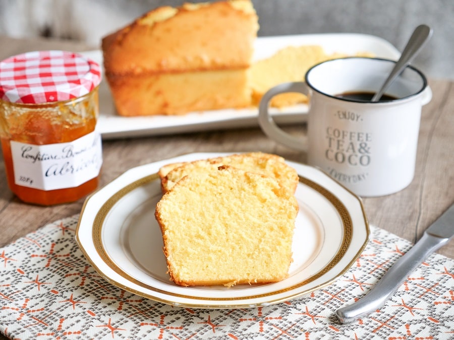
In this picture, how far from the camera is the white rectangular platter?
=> 711 millimetres.
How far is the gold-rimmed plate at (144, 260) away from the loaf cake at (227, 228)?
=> 63 millimetres.
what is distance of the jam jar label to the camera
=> 590 millimetres.
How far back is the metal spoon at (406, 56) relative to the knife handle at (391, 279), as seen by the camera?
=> 104 millimetres.
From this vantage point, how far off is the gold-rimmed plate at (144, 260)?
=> 533 millimetres.
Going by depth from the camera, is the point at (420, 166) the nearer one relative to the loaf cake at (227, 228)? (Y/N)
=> N.
